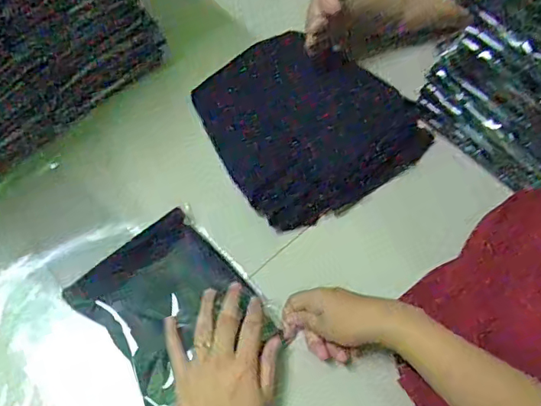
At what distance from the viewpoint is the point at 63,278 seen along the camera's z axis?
1.809 feet

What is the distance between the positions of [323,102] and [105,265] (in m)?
0.292

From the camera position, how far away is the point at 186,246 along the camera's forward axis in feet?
1.781

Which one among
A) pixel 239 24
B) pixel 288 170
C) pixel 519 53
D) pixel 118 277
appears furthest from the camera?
pixel 239 24

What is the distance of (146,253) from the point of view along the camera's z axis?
0.535m

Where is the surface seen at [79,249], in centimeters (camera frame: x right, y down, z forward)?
(-21.5, 5.2, 57.0)

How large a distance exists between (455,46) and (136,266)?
38.5 cm

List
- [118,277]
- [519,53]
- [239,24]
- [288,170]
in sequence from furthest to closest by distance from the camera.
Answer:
[239,24] → [288,170] → [118,277] → [519,53]

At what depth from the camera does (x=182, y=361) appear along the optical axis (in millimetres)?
471

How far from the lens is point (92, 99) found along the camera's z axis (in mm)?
600

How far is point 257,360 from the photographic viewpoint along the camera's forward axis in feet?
1.531

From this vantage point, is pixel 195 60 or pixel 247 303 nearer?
pixel 247 303

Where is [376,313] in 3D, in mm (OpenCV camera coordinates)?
(89, 93, 437)

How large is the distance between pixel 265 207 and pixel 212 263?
0.294ft

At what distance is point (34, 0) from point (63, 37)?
47 millimetres

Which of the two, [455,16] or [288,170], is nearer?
[455,16]

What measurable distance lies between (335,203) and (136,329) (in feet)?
0.820

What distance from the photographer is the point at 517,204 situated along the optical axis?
1.509 feet

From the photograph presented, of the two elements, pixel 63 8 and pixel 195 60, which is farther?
pixel 195 60

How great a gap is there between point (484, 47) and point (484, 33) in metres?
0.013

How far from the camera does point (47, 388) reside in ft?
1.670

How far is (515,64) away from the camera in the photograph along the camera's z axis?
48.1cm

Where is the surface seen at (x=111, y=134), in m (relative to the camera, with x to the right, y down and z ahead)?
(-0.192, -0.083, 0.621)
